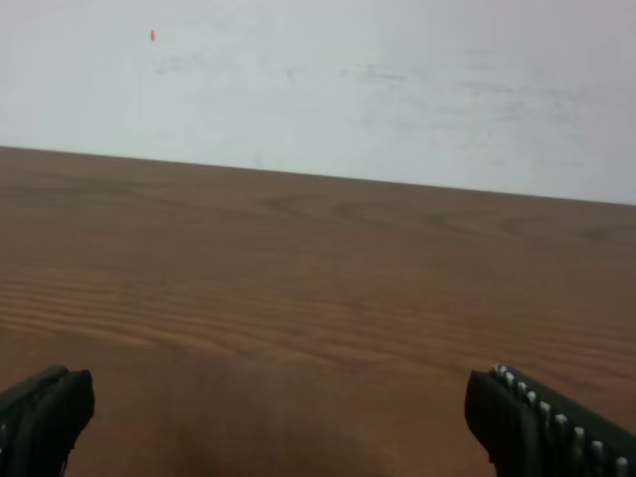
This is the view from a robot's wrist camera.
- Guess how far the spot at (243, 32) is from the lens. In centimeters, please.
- Roughly 50.7 centimeters from the viewpoint.
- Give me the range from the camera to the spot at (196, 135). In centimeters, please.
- Roughly 57.2 centimeters.
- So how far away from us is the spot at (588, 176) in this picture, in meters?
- 0.632 meters from the camera.
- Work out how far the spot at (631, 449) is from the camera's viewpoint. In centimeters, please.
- 6.5 centimeters, roughly.
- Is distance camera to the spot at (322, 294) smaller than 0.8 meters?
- Yes.
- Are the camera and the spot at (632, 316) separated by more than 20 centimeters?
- Yes.
